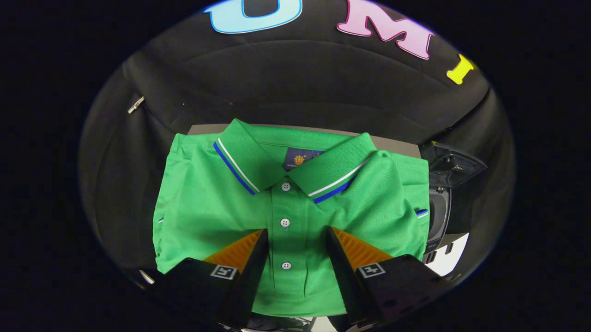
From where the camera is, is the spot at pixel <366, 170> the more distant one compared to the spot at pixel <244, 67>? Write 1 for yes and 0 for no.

0

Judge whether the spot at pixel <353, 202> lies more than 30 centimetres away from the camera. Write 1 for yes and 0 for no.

0

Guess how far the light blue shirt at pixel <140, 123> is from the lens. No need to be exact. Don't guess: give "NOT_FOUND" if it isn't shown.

NOT_FOUND

